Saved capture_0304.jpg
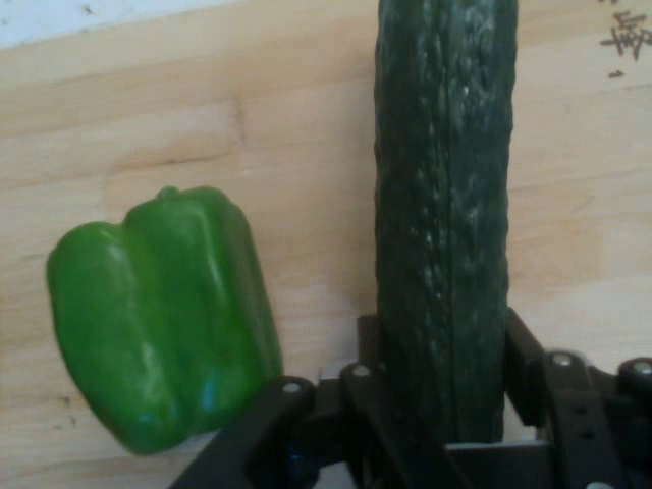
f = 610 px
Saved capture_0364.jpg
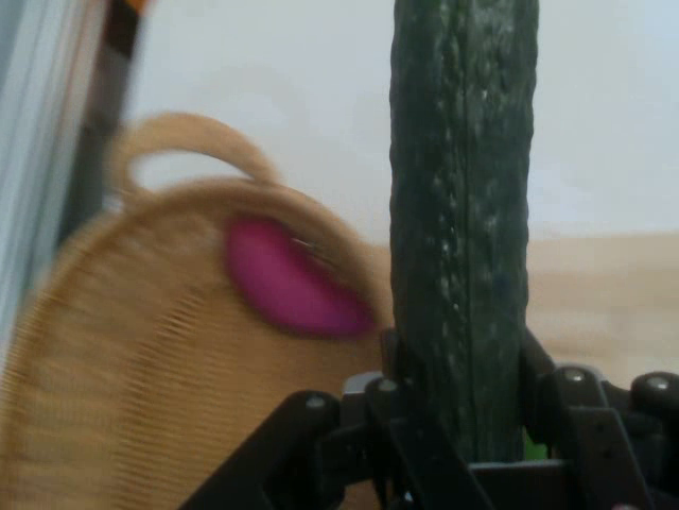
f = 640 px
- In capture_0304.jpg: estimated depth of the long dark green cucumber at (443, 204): 0.145 metres.
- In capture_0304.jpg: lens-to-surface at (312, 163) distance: 0.250 metres.
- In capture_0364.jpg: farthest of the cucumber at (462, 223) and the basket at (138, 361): The basket.
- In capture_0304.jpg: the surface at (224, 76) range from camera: 0.265 metres.
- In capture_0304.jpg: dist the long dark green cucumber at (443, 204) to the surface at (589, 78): 0.130 metres.
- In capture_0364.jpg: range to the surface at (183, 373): 0.425 metres.
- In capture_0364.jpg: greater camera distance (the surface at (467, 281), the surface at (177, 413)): The surface at (177, 413).
